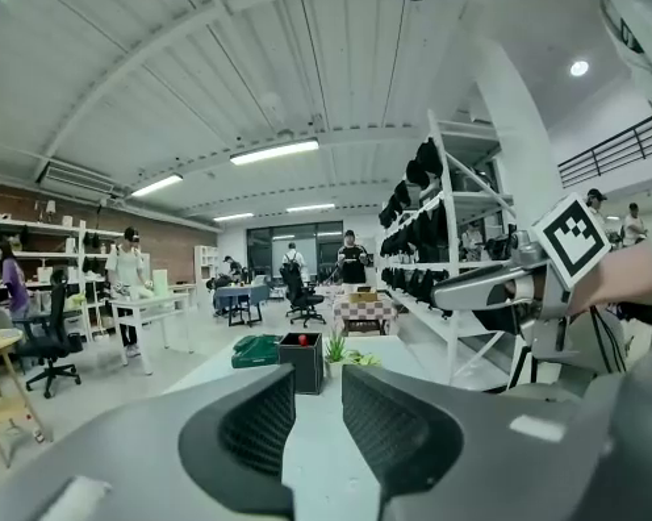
Is it the case that the pen holder at pixel (301, 362) is closer to the camera than point (455, 198)?
1. Yes
2. No

1. Yes

Between point (288, 116) and point (212, 345), which is further from where the shot was taken?
1. point (212, 345)
2. point (288, 116)

1. point (212, 345)

In terms of distance to the camera, which is greater: point (302, 99) or point (204, 228)?
1. point (302, 99)
2. point (204, 228)

2. point (204, 228)

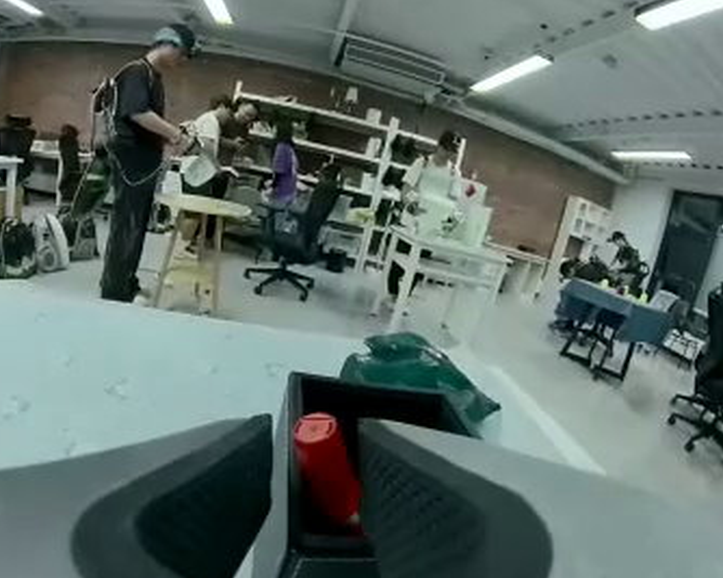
Is it the case that point (55, 284) is closer to the camera than point (408, 81)?
1. No
2. Yes

2. Yes

Between point (130, 31) and point (485, 360), which is further from where the shot was taken?
1. point (485, 360)
2. point (130, 31)

2. point (130, 31)

In terms of distance to the camera, which is greater: point (299, 364) or point (254, 276)?
1. point (299, 364)
2. point (254, 276)

2. point (254, 276)

